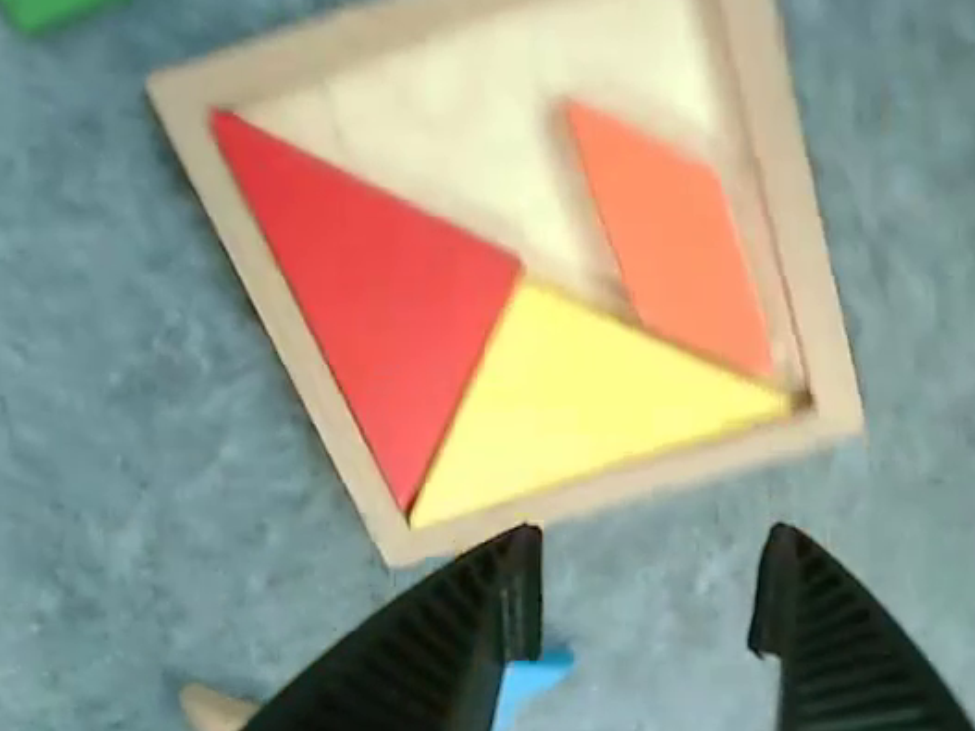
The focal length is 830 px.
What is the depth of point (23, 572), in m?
0.22
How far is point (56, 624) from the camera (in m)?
0.22
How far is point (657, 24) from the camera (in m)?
0.17
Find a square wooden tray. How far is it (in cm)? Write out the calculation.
Pixel: (772, 191)
Edge pixels: (259, 317), (806, 159)
Size in the image = √((806 − 259)² + (317 − 159)²) = 569 px
Physical size ≈ 12.2 cm
Distance = focal length × physical size ÷ size in the image = 830 × 12.2 ÷ 569 = 17.8 cm
